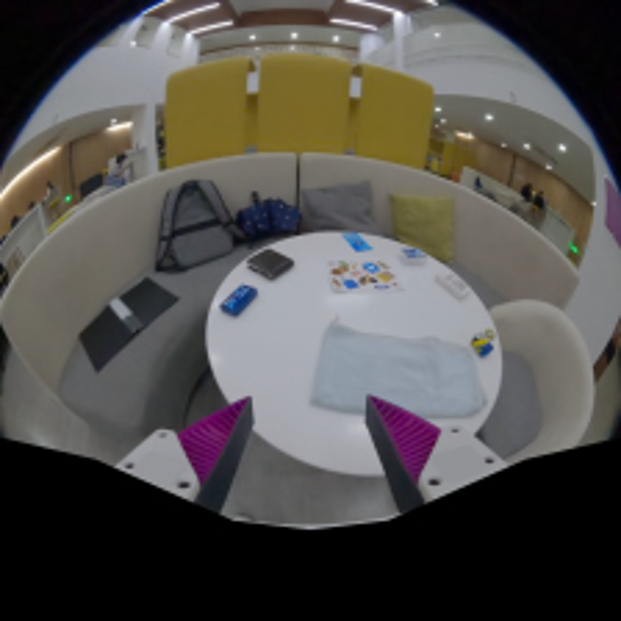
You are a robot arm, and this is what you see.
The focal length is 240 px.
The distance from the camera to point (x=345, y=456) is 0.35 metres.
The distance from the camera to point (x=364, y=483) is 0.84 metres.
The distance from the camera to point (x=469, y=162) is 5.40 metres.
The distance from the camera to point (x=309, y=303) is 0.61 metres.
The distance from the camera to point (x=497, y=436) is 0.52 metres.
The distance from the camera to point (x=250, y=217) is 1.18 metres.
